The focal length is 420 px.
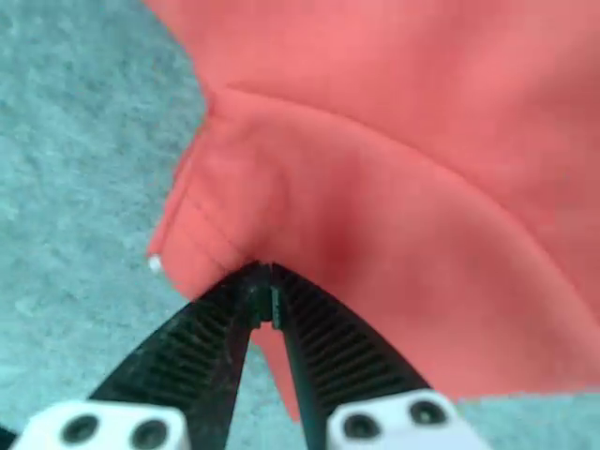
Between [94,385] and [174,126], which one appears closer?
[174,126]

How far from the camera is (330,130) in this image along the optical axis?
4.12 inches

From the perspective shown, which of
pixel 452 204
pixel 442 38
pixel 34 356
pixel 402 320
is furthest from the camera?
pixel 34 356

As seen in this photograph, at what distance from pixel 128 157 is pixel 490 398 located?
0.149 m

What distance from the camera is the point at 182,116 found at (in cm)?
10.4

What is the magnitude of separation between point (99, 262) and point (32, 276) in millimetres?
25

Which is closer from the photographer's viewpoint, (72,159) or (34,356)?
(72,159)

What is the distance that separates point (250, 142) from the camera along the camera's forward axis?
107 millimetres

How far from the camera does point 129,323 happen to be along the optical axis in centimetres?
14.7

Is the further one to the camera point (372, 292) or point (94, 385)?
point (94, 385)

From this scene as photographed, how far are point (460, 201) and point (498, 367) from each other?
0.065 meters

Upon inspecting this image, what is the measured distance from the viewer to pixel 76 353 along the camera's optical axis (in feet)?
0.517

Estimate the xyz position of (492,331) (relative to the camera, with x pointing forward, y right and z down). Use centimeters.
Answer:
(13.5, 6.2, 3.5)

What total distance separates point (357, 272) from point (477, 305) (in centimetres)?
3.8

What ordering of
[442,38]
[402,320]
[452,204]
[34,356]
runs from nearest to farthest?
[442,38]
[452,204]
[402,320]
[34,356]

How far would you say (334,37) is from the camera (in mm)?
94

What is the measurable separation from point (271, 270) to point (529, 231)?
7.2cm

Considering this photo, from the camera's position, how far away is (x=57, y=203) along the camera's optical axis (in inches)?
4.73

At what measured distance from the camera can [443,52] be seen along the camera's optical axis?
3.72 inches

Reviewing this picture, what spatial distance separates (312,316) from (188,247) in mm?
43

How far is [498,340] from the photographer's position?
13.6 centimetres

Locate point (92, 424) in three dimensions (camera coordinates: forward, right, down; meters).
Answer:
(0.073, -0.035, 0.035)

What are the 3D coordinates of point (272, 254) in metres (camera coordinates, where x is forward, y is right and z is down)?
(0.128, -0.007, 0.010)
